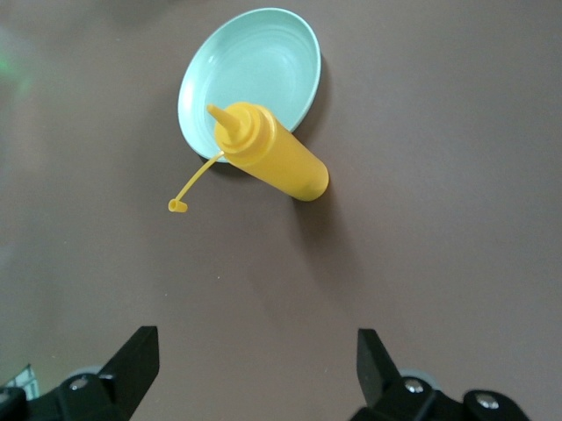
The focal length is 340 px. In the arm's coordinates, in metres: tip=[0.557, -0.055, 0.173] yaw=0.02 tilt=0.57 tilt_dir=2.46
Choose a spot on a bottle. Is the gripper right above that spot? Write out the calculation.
Bottle: at (256, 144)
Going straight down, the gripper lands at: (353, 314)
Error right in the picture ≈ -0.021 m
Error up in the picture ≈ 0.117 m
Picture right, in the arm's axes = (cos(yaw), sin(yaw)) = (cos(0.02), sin(0.02)) = (1.000, 0.020)
Picture up, in the arm's axes = (-sin(yaw), cos(yaw)) = (-0.020, 1.000)
Move = error right * picture right + error up * picture up = -0.021 * (1.000, 0.020) + 0.117 * (-0.020, 1.000) = (-0.023, 0.117) m
Goal = tip + move = (0.557, -0.055) + (-0.023, 0.117) = (0.534, 0.062) m
Length of the move = sqrt((-0.023)^2 + 0.117^2) = 0.119 m
Lined up (within 0.02 m)? 0.119 >= 0.02, so no
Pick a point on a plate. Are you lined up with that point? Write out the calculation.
Plate: at (260, 59)
Going straight down, the gripper lands at: (353, 314)
Error right in the picture ≈ -0.096 m
Error up in the picture ≈ 0.307 m
Picture right, in the arm's axes = (cos(yaw), sin(yaw)) = (cos(0.02), sin(0.02)) = (1.000, 0.020)
Picture up, in the arm's axes = (-sin(yaw), cos(yaw)) = (-0.020, 1.000)
Move = error right * picture right + error up * picture up = -0.096 * (1.000, 0.020) + 0.307 * (-0.020, 1.000) = (-0.102, 0.305) m
Goal = tip + move = (0.557, -0.055) + (-0.102, 0.305) = (0.455, 0.250) m
Length of the move = sqrt((-0.102)^2 + 0.305^2) = 0.322 m
Lined up (within 0.02 m)? 0.322 >= 0.02, so no
